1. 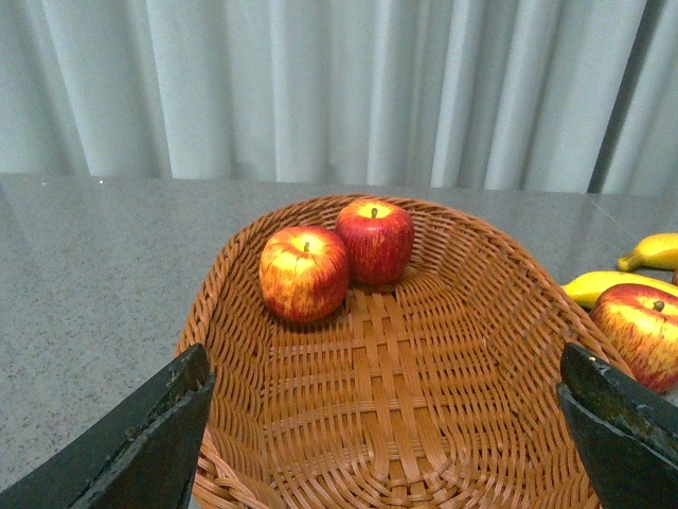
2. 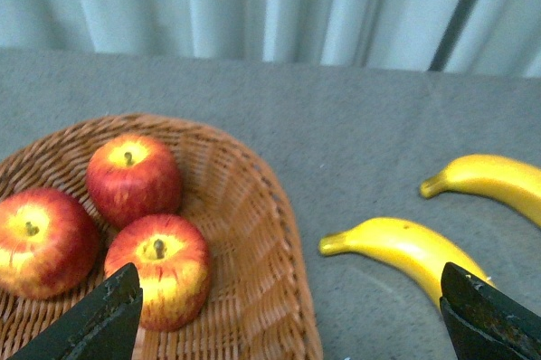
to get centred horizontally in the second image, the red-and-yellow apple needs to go right.
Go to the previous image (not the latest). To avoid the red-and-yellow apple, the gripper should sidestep left.
